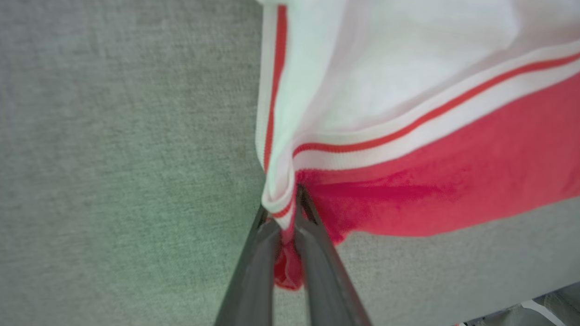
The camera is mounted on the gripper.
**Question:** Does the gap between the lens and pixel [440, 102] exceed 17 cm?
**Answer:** No

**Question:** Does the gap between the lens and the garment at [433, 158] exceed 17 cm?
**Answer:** No

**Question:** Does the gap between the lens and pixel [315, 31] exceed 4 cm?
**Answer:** Yes

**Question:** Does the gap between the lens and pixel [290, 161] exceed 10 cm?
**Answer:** No

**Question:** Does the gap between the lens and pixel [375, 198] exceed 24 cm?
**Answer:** No

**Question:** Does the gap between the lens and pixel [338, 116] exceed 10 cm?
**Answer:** No

